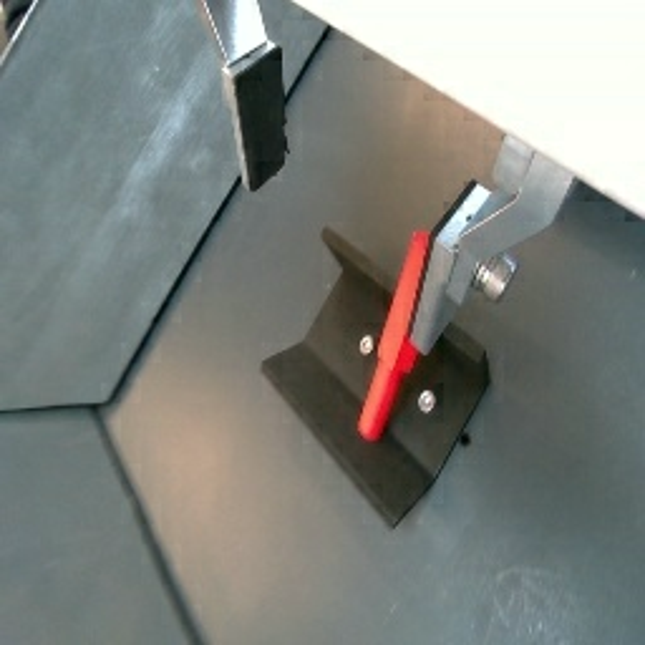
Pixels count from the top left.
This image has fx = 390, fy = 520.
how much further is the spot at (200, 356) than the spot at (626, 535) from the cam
Around 6.1 in

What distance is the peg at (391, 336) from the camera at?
Around 8.3 in

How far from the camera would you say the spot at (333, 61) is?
Around 14.6 in

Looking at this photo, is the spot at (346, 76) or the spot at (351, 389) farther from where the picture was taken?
The spot at (346, 76)

